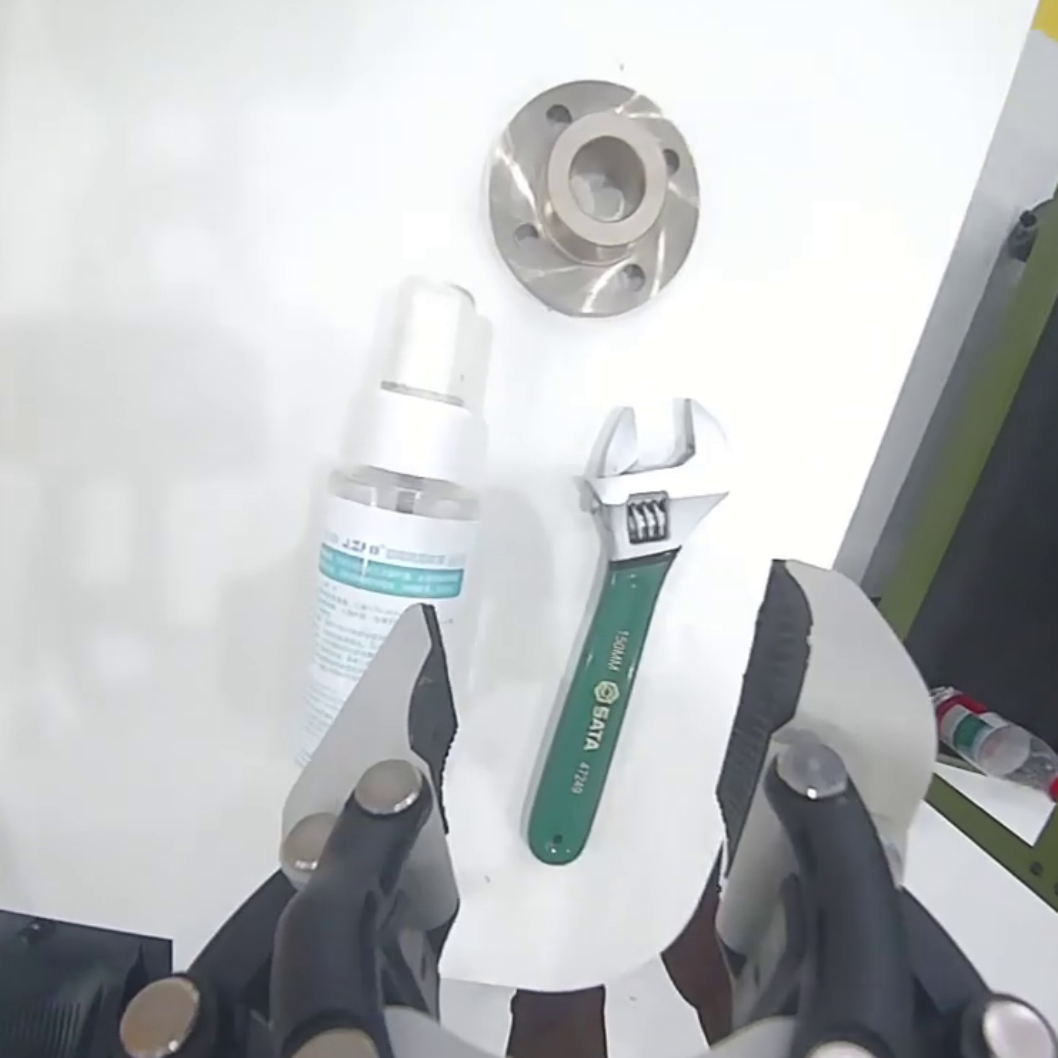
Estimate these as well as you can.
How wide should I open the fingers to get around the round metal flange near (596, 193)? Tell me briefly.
The breadth of the round metal flange near (596, 193) is about 5.7 cm.
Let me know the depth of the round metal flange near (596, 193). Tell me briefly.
The round metal flange near (596, 193) sits 17.6 cm from the camera.
